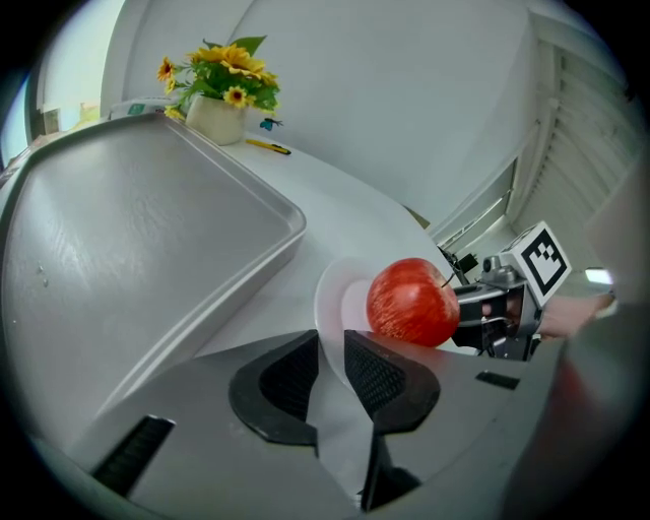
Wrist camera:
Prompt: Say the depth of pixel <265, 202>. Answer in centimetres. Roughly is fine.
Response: 14 centimetres or so.

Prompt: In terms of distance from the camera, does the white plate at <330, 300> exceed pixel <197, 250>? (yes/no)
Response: yes

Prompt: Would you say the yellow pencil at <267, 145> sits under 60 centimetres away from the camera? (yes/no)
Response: yes

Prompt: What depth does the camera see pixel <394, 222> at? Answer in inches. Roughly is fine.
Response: About 16 inches.

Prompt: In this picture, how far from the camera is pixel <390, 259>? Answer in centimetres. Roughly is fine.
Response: The camera is 25 centimetres from pixel <390, 259>.

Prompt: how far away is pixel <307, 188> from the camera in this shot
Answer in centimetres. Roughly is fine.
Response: Looks like 25 centimetres.

